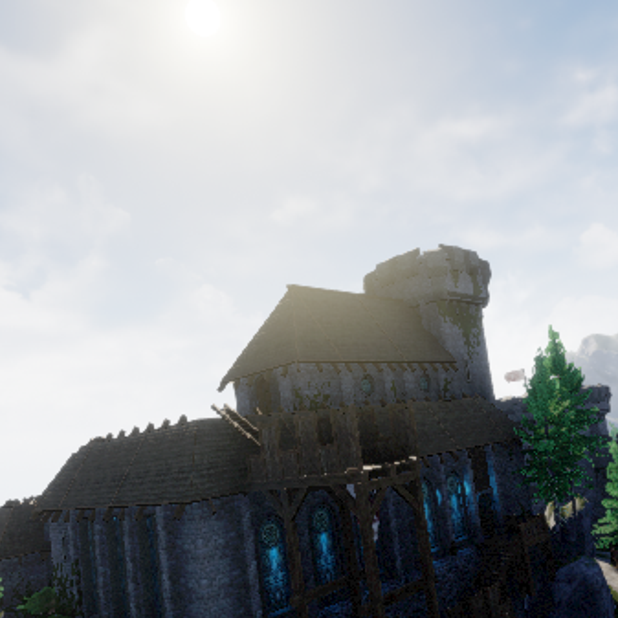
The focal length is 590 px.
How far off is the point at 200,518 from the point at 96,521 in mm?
7919

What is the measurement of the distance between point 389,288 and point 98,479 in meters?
25.9

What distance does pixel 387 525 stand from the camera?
2881 cm

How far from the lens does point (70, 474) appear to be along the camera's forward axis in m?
32.2

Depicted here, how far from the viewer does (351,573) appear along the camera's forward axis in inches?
888

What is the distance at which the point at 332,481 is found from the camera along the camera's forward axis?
19657 mm

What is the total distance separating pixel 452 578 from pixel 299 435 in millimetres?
16284

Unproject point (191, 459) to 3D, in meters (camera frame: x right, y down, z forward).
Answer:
(-4.66, 6.19, 23.56)

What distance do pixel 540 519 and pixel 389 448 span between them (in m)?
17.8

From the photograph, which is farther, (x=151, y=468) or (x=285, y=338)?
(x=285, y=338)

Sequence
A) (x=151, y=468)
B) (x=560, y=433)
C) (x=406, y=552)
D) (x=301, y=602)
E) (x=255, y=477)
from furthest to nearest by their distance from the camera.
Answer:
(x=560, y=433), (x=406, y=552), (x=151, y=468), (x=255, y=477), (x=301, y=602)

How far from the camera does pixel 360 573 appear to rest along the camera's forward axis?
74.9ft

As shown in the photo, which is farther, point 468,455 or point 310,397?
point 468,455

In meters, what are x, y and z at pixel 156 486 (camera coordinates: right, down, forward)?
(-6.25, 7.52, 24.27)

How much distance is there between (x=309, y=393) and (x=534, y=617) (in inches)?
775

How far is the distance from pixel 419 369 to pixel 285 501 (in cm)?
2006

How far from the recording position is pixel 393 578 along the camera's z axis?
92.7 ft

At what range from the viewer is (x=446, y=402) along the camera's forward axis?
124 feet

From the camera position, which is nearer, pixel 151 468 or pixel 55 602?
pixel 151 468

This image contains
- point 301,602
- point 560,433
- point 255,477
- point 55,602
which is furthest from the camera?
point 560,433

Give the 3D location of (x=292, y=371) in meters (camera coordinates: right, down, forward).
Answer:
(-0.82, 3.62, 32.25)

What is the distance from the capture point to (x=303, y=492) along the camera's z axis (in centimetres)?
2072

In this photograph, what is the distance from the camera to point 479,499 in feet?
120
